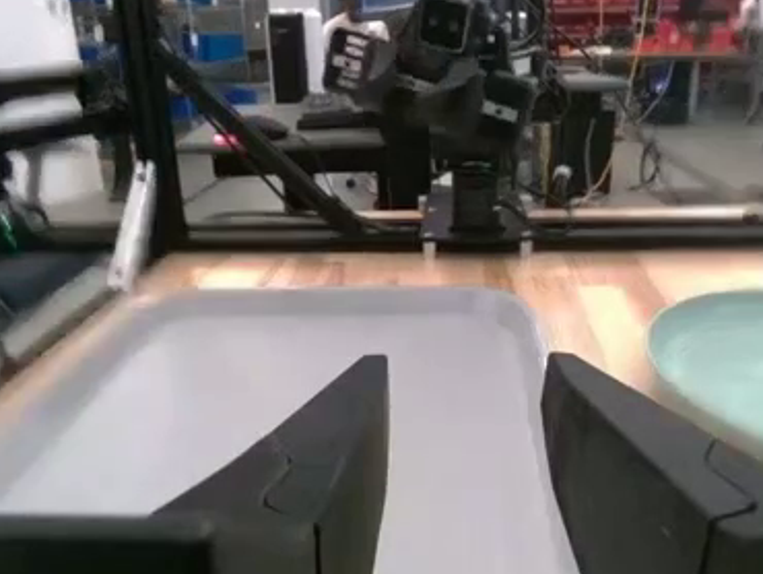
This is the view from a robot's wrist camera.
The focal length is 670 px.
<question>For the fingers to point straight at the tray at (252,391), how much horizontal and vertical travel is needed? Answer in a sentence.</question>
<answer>Translate 12.0 centimetres left and 19.0 centimetres down.</answer>
